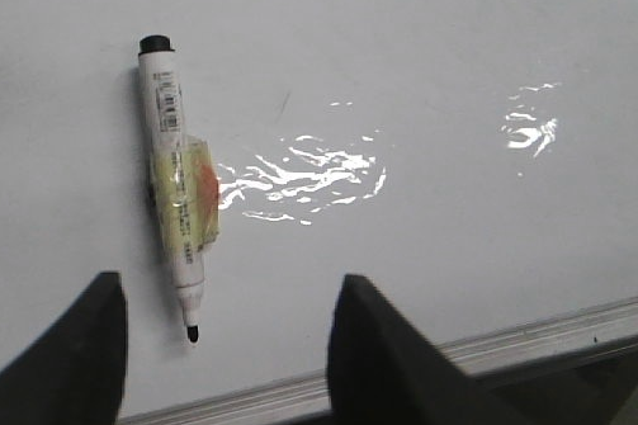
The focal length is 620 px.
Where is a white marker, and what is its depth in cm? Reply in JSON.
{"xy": [173, 165], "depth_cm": 25.9}
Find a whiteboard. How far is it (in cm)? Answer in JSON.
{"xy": [436, 12], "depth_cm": 30.3}
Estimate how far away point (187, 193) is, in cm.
26.0
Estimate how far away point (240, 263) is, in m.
0.29
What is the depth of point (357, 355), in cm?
9.5
